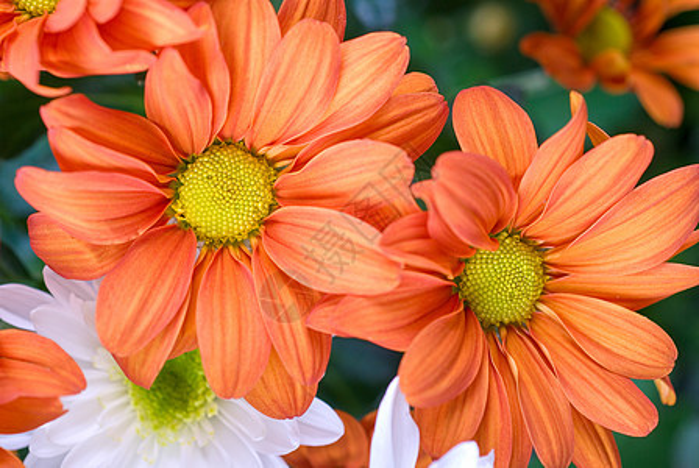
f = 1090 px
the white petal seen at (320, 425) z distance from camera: 7 inches
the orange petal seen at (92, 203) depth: 7 inches
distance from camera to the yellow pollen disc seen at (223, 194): 7 inches
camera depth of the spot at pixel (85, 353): 8 inches
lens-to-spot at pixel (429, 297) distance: 7 inches
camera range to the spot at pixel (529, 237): 8 inches
